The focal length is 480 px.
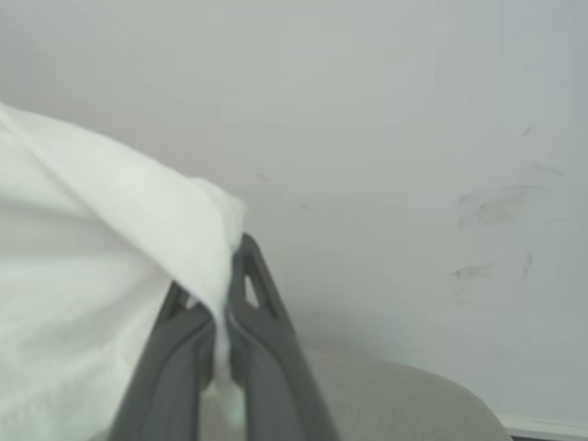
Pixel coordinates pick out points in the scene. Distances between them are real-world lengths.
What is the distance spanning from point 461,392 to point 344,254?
0.17 m

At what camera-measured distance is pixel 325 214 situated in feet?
1.62

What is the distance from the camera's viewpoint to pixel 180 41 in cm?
37.5

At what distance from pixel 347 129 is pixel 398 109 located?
4.6 centimetres

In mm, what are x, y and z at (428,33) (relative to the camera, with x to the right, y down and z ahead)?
(105, -148, 392)

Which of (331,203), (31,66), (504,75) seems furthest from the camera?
(331,203)

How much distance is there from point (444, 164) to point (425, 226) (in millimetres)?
74

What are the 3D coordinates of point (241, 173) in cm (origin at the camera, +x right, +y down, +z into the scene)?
(-5.2, -4.7, 45.6)

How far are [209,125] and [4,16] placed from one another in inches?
7.48

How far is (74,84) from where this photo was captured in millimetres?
386

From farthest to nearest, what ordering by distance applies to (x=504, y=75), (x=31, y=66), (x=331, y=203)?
(x=331, y=203) > (x=504, y=75) > (x=31, y=66)

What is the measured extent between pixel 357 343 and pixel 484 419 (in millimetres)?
197

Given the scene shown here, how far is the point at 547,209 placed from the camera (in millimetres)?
512

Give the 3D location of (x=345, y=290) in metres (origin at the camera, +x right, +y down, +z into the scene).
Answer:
(0.057, 0.080, 0.567)

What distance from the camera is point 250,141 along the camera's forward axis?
43.6 centimetres

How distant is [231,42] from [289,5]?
53 millimetres

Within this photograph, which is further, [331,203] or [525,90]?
[331,203]

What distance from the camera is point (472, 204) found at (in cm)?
50.0

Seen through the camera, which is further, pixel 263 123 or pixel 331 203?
pixel 331 203

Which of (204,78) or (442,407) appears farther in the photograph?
(442,407)

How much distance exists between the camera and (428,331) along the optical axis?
2.039 ft

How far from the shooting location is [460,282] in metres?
0.57

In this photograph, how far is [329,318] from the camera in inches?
23.48
